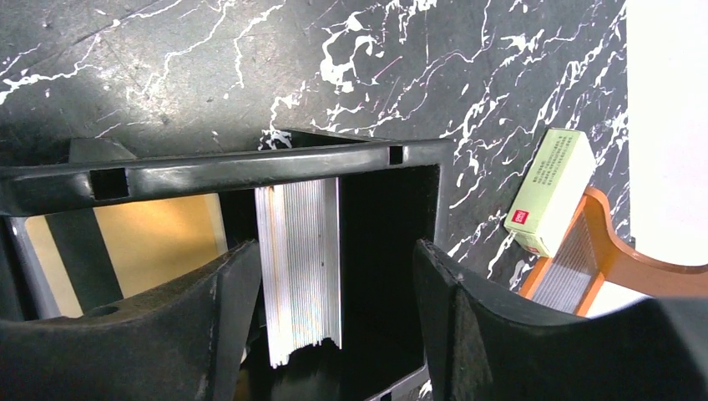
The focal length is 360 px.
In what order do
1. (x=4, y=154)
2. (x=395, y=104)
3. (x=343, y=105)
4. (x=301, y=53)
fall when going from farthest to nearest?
(x=395, y=104)
(x=343, y=105)
(x=301, y=53)
(x=4, y=154)

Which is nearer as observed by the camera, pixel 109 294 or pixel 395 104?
pixel 109 294

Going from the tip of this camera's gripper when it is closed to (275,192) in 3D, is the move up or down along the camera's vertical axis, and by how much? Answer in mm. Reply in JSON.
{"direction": "up", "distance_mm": 22}

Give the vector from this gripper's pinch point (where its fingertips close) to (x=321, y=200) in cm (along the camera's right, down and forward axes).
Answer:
(-0.6, -1.9, 0.9)

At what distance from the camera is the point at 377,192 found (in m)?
0.175

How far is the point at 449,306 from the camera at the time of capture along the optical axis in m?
0.093

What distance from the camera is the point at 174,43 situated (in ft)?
0.494

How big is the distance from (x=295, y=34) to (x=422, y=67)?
93mm

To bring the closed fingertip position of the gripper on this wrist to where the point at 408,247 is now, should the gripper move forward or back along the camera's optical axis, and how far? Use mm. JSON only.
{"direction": "forward", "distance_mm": 19}

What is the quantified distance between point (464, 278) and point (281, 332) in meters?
0.102

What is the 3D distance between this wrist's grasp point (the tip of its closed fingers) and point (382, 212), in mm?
37

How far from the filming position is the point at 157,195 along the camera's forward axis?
0.290 ft

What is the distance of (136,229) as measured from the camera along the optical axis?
0.131m

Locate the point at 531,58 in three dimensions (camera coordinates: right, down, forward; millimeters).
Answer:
(155, -127, 314)

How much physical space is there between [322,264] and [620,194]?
557 mm

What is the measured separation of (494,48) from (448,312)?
0.253 metres

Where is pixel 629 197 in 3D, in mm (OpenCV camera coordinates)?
(436, -11, 568)

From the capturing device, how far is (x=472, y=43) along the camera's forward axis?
26.3 cm

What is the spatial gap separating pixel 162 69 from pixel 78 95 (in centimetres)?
3.2

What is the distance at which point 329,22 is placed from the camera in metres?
0.191

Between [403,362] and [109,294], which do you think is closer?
[109,294]

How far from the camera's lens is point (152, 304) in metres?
0.080

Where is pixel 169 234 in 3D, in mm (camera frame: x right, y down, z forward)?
(-71, 12, 138)

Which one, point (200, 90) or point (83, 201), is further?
point (200, 90)

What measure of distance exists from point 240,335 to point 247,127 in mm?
102

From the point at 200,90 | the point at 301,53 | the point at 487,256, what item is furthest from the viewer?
the point at 487,256

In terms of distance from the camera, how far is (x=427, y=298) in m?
0.121
